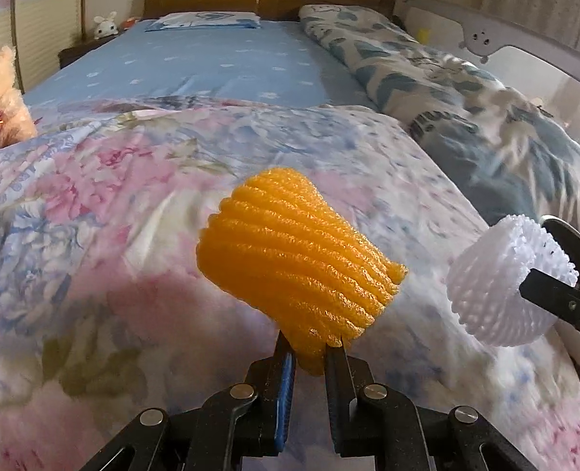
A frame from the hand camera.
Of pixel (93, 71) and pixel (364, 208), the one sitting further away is pixel (93, 71).
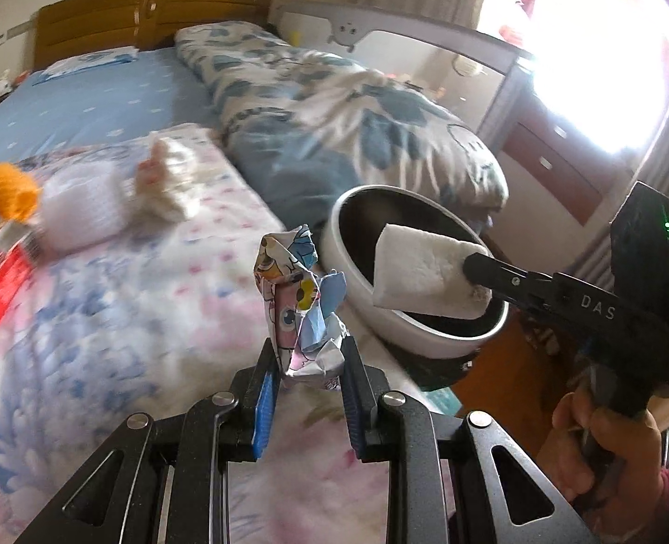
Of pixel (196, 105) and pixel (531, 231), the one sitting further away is pixel (531, 231).
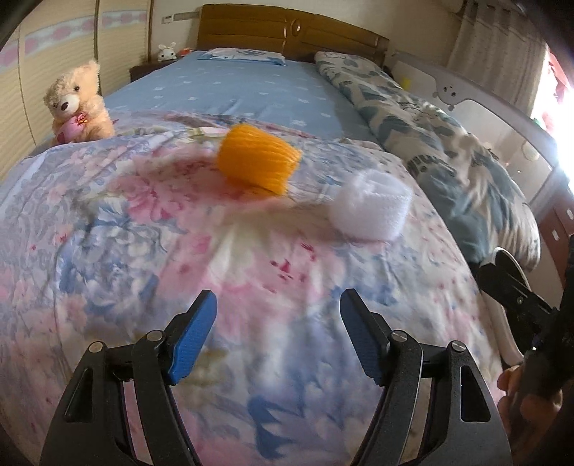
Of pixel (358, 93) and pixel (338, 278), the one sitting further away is pixel (358, 93).
